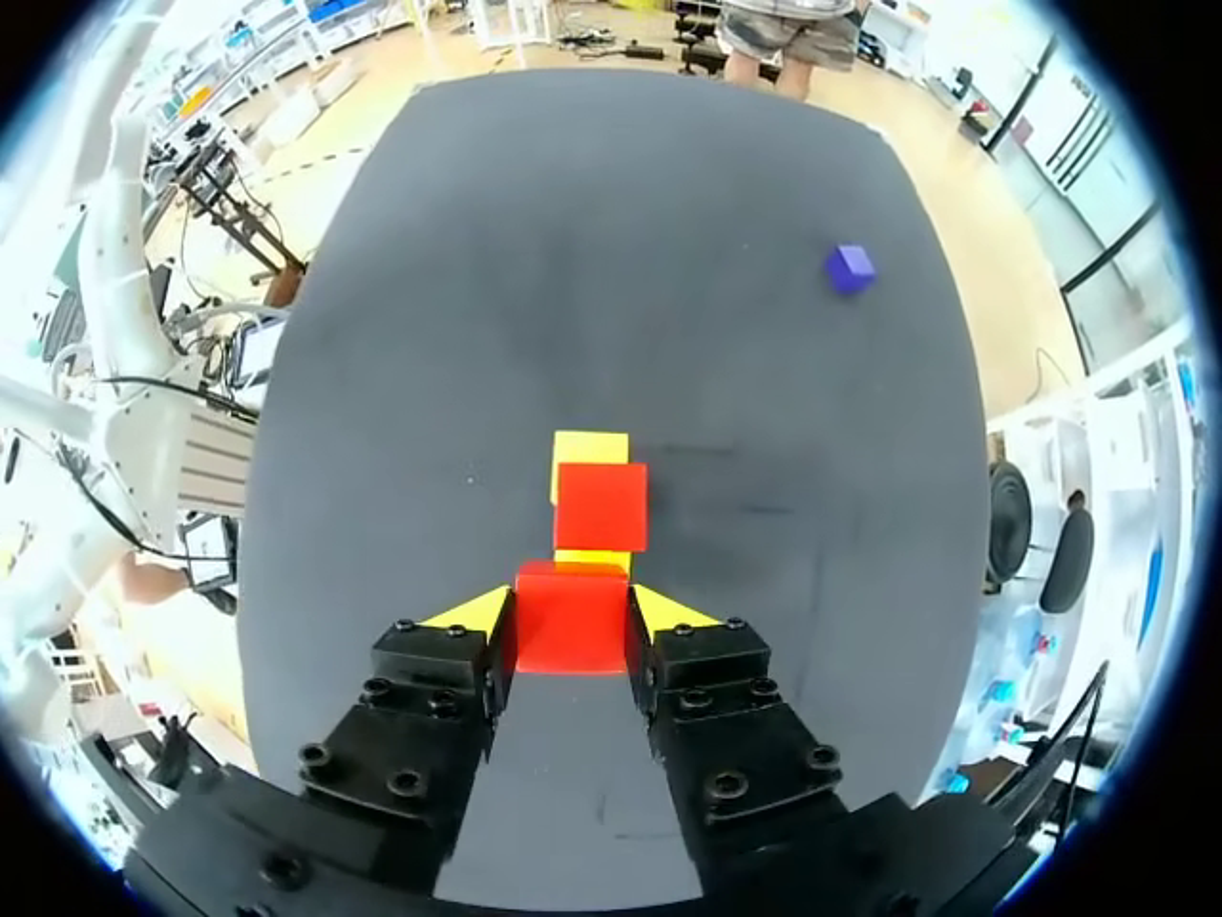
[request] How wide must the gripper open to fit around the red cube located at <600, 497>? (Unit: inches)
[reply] about 1.2 in
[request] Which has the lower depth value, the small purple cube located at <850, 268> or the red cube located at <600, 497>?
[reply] the red cube
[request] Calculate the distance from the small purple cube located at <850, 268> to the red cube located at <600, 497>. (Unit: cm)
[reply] about 28.3 cm
